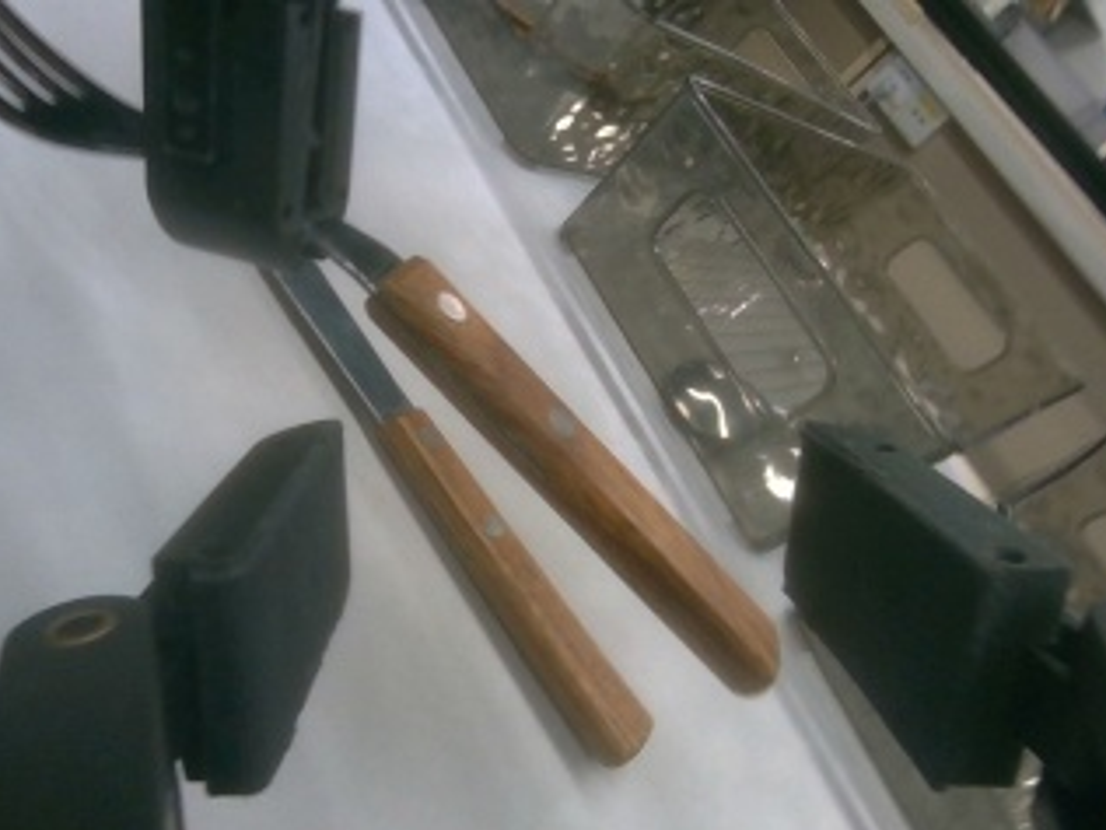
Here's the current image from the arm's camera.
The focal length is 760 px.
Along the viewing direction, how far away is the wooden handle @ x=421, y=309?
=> 126 mm
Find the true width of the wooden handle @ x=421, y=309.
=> 14 mm
